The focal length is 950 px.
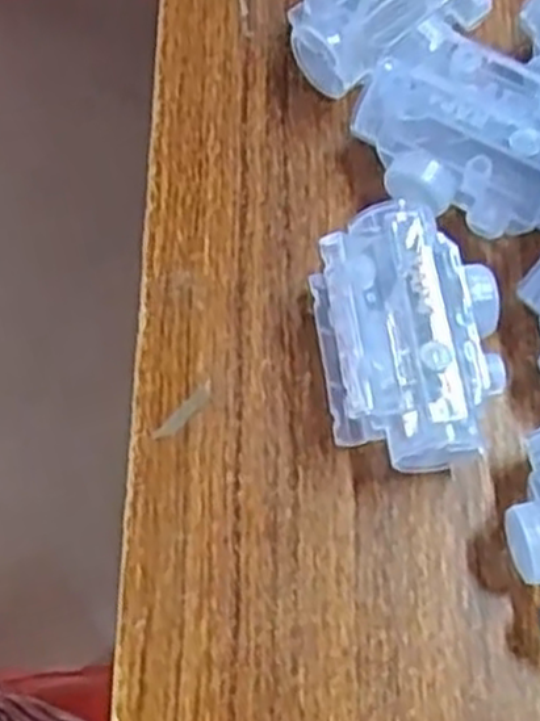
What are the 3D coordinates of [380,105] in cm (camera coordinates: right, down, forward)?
(3.1, -7.2, 27.7)

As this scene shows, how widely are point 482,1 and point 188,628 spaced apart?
7.90 inches

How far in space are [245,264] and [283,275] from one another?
0.038 ft

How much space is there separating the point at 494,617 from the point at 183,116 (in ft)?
0.565

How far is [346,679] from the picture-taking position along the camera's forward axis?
0.237 meters

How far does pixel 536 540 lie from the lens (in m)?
0.233

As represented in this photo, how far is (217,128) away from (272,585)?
13.9 centimetres

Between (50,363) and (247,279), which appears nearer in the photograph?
(247,279)

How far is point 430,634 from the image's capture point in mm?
241

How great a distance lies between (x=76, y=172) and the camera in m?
1.060

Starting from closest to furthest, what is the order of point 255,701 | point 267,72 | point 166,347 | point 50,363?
1. point 255,701
2. point 166,347
3. point 267,72
4. point 50,363

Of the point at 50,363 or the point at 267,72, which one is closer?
the point at 267,72

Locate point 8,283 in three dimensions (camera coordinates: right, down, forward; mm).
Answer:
(-286, -84, 1046)

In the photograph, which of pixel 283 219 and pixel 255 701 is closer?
pixel 255 701

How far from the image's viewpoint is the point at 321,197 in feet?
0.937

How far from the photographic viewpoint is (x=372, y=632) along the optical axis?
24.2 centimetres

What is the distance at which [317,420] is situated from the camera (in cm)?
26.1

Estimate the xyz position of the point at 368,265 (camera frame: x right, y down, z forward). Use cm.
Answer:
(2.6, -2.4, 24.9)

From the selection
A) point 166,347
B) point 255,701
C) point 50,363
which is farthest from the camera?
point 50,363

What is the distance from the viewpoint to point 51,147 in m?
1.067

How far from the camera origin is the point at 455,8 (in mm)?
286

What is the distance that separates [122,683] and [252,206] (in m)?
0.139

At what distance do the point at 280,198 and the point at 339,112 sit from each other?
3.4cm
